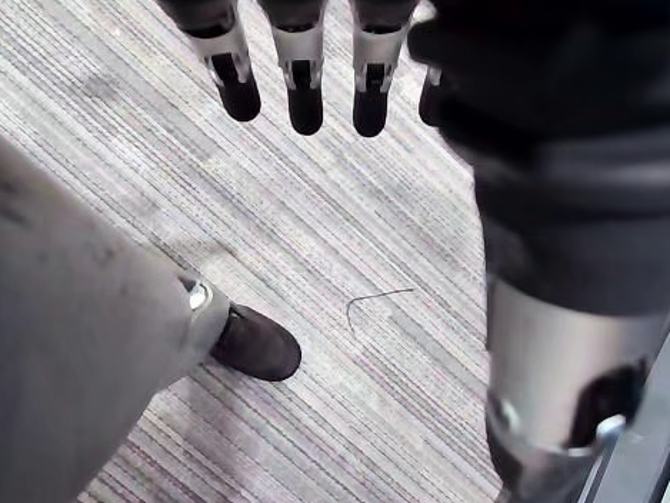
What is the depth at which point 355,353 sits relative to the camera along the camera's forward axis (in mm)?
559

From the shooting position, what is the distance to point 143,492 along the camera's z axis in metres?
0.48

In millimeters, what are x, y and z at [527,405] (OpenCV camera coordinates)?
(43, 34, 96)

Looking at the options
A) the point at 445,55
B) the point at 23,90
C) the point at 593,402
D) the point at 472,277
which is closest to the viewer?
the point at 445,55

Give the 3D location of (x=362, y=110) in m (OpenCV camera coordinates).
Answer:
(0.012, -0.059, 0.179)

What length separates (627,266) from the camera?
6.9 cm

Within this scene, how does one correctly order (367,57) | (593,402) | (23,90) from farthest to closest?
(23,90)
(367,57)
(593,402)

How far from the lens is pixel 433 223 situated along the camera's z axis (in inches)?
24.79

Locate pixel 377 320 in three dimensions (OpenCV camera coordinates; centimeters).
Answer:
(5.8, 9.1, 57.6)

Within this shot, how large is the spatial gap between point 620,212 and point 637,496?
1.922 ft

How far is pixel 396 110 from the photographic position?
2.143ft

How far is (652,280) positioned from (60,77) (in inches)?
24.94

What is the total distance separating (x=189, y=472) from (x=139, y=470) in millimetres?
50

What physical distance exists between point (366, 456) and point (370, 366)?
103 mm

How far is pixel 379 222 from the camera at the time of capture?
60.6 centimetres

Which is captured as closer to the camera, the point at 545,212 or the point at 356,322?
the point at 545,212

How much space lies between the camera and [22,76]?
1.696 ft

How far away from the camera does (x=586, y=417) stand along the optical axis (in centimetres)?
9.3

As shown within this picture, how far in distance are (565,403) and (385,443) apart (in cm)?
49.8

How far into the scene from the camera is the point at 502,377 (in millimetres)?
98

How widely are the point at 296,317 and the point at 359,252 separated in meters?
0.12

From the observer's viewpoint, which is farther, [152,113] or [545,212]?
[152,113]

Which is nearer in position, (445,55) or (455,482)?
(445,55)
